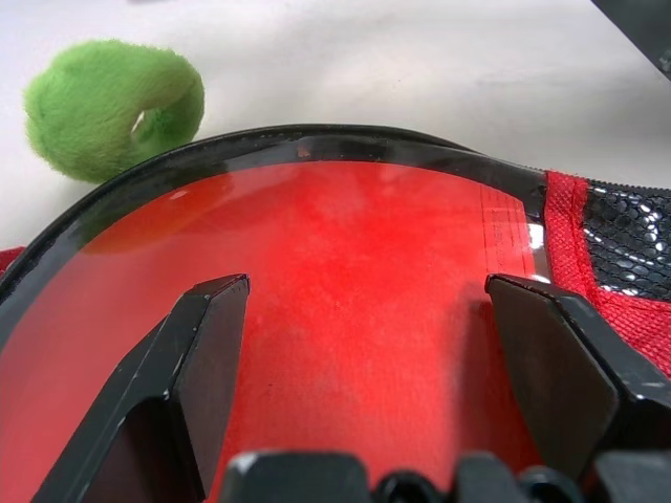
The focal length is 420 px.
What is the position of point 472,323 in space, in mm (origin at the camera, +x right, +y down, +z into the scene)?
(36, 18, 106)

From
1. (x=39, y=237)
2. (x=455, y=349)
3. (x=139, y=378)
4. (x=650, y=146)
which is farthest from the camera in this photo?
(x=650, y=146)

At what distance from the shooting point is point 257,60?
9.72 inches

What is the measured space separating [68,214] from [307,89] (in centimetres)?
13.3

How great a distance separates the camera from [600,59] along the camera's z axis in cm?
22.0

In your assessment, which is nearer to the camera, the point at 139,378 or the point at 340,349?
the point at 139,378

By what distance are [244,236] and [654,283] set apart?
11.6cm

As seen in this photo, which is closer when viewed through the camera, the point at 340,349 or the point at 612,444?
the point at 612,444

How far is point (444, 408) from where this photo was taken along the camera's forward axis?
0.307 ft

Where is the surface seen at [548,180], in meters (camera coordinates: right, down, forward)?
(0.067, -0.023, 0.128)

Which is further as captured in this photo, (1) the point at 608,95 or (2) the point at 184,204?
(1) the point at 608,95

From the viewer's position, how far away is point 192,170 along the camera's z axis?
0.509 ft

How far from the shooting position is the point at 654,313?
9.9cm

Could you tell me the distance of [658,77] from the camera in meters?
0.204

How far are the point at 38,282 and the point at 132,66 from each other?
0.270 ft

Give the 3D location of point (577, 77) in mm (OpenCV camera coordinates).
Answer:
(127, -93, 211)

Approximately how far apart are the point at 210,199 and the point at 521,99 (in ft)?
0.519

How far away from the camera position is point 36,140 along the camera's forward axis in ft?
0.470

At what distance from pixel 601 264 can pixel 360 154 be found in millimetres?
84

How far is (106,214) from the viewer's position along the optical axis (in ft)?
0.468

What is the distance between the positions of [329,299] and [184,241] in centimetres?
5.2

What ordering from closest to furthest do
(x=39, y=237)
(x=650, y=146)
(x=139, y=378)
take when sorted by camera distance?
(x=139, y=378) → (x=39, y=237) → (x=650, y=146)

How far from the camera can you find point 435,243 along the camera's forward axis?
123mm
